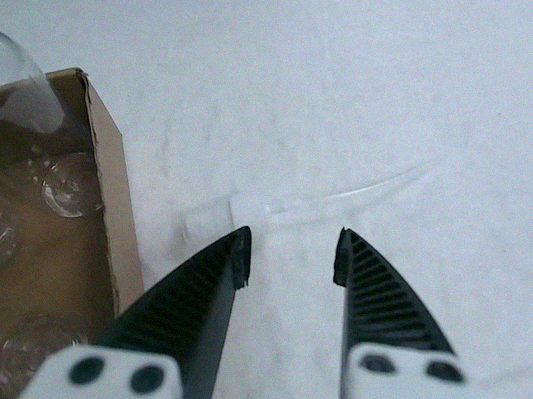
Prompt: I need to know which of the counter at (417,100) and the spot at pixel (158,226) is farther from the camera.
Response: the counter at (417,100)

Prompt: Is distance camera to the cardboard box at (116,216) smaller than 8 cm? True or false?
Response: false

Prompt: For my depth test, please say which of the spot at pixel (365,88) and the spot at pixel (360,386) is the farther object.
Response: the spot at pixel (365,88)

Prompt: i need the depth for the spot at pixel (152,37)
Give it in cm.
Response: about 27.2 cm

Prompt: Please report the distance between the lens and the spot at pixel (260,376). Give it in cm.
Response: about 17.3 cm

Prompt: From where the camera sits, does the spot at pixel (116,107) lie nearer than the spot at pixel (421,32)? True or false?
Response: true

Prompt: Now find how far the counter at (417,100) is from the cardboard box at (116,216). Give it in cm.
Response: about 19.8 cm

